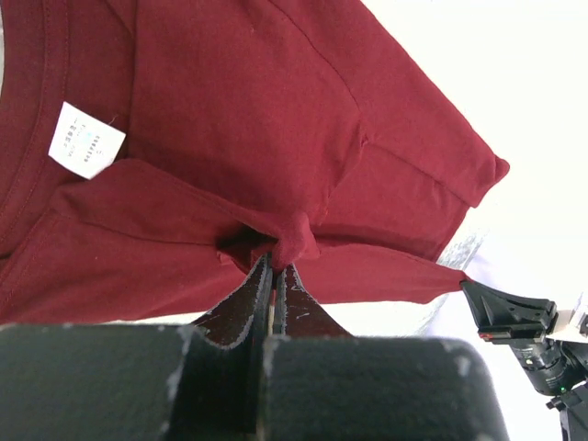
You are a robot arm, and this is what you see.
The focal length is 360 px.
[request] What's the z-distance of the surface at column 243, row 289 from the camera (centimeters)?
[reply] The depth is 10.5 centimeters.
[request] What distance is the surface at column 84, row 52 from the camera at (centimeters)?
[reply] Somewhere near 17.6 centimeters.
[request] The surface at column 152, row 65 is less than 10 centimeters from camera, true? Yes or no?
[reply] no
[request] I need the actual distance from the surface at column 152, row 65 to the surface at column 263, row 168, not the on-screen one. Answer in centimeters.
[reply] 11.1 centimeters
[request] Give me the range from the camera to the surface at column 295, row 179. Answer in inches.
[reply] 12.2 inches from the camera.
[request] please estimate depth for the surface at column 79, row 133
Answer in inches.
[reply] Somewhere near 7.4 inches.
